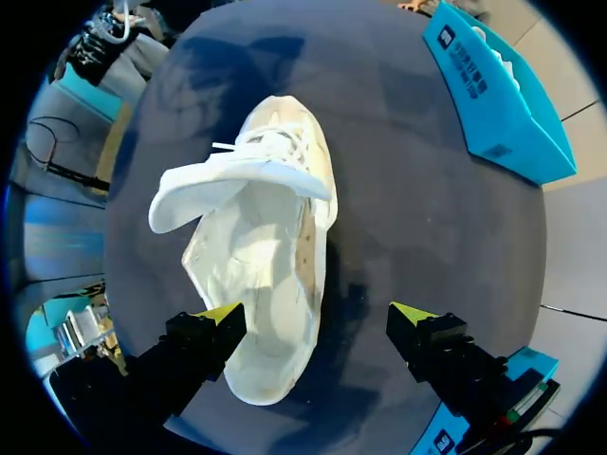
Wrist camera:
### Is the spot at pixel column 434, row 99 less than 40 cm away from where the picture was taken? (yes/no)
Yes

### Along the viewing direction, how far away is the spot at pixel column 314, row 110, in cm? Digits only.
23.0

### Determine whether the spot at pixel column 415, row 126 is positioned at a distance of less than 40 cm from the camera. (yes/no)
Yes

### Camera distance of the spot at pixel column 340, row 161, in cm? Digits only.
22.8

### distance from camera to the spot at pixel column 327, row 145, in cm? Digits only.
22.8

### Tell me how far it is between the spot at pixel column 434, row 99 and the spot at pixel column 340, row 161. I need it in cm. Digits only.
22.4

